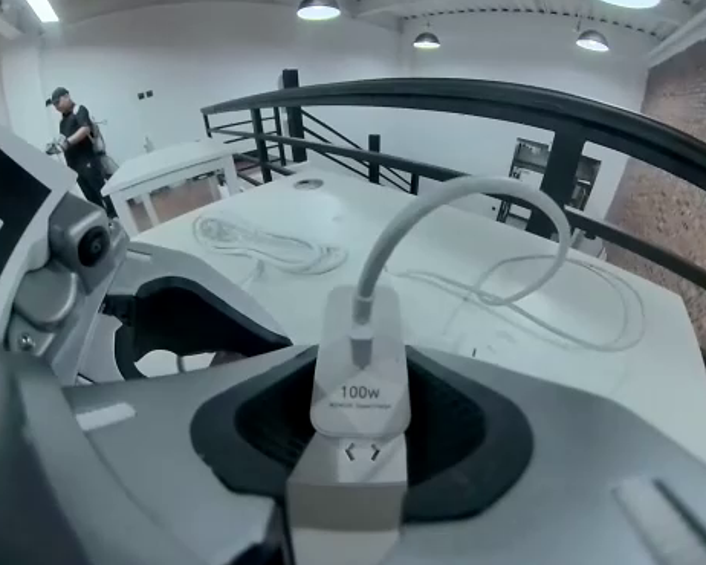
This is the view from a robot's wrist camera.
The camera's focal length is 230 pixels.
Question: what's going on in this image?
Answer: A white charger with a cable plugged into it is held up close to the camera, over a white table in a room with black railings and a person in the background.

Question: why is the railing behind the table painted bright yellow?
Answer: It's not yellow, it's black.

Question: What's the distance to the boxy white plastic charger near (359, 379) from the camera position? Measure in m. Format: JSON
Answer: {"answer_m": 0.10}

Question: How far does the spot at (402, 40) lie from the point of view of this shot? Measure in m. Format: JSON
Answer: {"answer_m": 3.17}

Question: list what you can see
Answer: A charger, white cables, grey and black gripper parts, white tables, a black railing, hanging lamps, a brick wall and a person in dark clothes.

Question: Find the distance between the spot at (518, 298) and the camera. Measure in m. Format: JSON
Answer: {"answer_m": 0.20}

